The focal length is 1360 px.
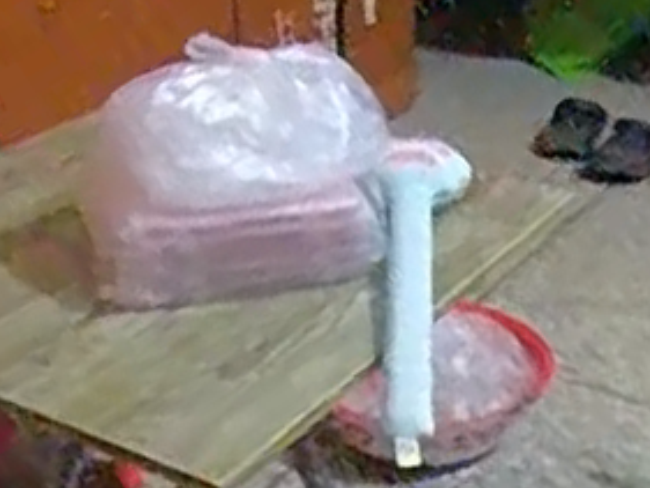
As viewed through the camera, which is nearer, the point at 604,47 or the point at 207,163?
the point at 207,163

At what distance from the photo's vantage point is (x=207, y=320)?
3.727ft

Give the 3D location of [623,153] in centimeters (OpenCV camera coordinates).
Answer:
(57.3, -17.5, 267.8)

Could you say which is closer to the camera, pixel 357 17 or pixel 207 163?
pixel 207 163

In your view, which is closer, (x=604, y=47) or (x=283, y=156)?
(x=283, y=156)

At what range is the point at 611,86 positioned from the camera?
275.3 cm

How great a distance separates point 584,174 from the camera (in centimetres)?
271.3

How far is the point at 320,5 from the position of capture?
248.5 cm

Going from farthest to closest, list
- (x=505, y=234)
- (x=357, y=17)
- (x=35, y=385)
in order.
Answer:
(x=357, y=17), (x=505, y=234), (x=35, y=385)

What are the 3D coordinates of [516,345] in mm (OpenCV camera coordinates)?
(255, 136, 1851)

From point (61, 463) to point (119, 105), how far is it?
1.025ft

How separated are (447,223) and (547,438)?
2.484 ft

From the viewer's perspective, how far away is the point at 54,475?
3.809 ft

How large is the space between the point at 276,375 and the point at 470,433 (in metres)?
0.775

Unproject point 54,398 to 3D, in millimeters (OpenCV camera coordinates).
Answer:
(-216, 124, 1073)

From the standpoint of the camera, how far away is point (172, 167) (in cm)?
112.7

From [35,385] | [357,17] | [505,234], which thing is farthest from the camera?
[357,17]

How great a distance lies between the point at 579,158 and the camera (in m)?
2.717

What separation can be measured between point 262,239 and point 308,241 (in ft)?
0.128

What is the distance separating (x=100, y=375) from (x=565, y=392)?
108.9 cm

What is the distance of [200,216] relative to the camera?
1.137m

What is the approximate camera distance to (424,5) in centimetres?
287.6

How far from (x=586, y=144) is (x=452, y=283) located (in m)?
1.571
